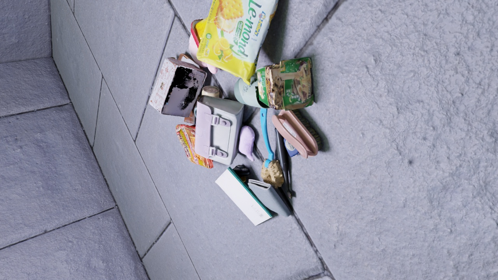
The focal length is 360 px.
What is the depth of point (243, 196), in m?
1.178
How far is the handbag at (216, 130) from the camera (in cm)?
113.5
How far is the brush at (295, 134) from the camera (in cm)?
90.0
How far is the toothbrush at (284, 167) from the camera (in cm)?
100.8
